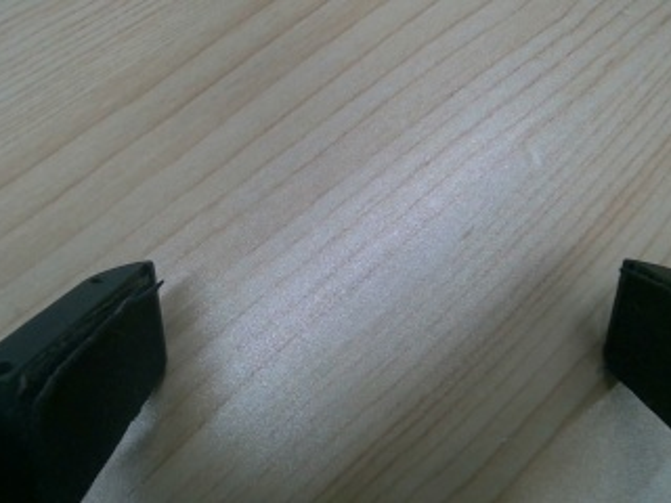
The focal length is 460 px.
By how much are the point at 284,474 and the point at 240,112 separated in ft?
0.278

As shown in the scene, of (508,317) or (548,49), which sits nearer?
(508,317)

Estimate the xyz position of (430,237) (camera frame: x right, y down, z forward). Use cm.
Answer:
(2.2, -0.3, 10.4)

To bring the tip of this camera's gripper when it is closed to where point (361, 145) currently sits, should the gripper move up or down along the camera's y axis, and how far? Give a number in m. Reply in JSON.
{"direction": "up", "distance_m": 0.033}

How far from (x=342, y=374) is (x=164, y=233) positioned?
0.170 feet

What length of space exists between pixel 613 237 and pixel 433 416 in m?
0.058

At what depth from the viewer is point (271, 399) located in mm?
94

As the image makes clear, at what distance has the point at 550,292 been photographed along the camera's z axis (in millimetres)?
100

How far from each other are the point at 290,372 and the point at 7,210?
7.8 centimetres

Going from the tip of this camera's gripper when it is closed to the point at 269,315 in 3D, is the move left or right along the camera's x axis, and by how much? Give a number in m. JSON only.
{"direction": "left", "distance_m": 0.024}

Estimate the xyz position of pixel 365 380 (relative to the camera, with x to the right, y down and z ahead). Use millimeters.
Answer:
(6, 27, 95)

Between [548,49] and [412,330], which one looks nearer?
[412,330]

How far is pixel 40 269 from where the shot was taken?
103 mm

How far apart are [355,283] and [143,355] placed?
0.045 metres

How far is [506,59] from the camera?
0.119 metres

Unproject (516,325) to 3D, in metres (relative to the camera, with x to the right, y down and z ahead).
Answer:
(0.039, 0.016, 0.098)

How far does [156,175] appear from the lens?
11.0 cm

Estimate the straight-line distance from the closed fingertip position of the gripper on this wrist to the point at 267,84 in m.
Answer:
0.058

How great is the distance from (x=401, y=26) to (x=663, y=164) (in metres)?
0.075

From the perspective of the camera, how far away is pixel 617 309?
8.1 cm

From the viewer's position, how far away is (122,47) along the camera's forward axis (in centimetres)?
12.2

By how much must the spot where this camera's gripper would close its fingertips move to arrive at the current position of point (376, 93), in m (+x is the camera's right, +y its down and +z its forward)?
(0.001, -0.048, 0.003)

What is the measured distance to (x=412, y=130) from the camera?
113 mm

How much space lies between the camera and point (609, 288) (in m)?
0.100
